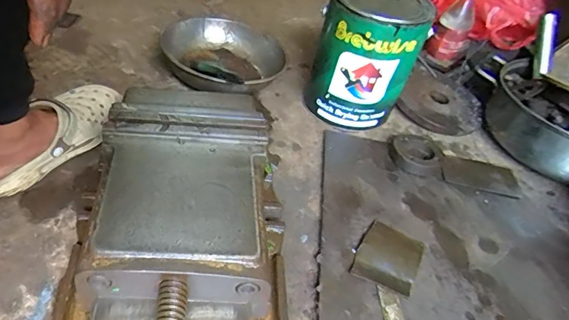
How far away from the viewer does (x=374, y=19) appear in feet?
2.24

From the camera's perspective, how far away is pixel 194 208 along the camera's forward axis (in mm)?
434

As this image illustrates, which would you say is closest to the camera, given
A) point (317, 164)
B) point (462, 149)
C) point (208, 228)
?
point (208, 228)

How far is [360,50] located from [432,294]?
38.0 cm

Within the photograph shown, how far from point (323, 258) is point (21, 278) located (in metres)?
0.38

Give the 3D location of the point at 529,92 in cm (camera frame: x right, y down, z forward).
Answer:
(41.3, -11.4, 82.9)

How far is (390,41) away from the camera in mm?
706

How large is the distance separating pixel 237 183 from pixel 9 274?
301mm

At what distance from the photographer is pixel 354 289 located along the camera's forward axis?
547mm

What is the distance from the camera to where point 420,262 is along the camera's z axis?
1.997ft

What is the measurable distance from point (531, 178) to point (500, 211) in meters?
0.13

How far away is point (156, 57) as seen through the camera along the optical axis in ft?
2.97

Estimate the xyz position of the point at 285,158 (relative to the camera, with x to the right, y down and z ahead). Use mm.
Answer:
(-1, -2, 737)

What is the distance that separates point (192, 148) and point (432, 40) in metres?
0.76

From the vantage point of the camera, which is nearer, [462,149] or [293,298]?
[293,298]

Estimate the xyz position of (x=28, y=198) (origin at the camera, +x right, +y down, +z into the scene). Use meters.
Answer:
(-0.363, 0.054, 0.563)

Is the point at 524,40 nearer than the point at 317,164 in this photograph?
No

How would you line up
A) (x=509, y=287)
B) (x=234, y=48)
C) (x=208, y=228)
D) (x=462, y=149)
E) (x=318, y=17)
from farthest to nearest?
(x=318, y=17)
(x=234, y=48)
(x=462, y=149)
(x=509, y=287)
(x=208, y=228)

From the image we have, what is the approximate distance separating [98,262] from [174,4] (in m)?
0.92

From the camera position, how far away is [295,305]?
0.53 metres

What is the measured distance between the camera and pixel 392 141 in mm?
787

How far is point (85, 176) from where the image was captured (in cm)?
60.6

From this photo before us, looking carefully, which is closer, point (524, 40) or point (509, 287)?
point (509, 287)
